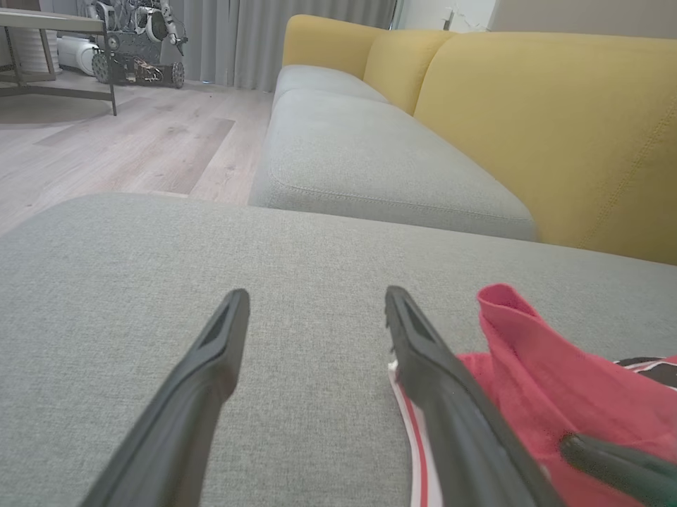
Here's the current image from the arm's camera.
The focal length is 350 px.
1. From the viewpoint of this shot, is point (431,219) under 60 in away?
Yes
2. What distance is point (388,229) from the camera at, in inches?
Approximately 17.1 in
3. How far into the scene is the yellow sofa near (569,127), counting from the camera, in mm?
Approximately 726 mm
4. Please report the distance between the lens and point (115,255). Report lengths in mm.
Approximately 284 mm
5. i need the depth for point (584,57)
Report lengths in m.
Approximately 0.739 m
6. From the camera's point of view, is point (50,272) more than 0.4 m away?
No
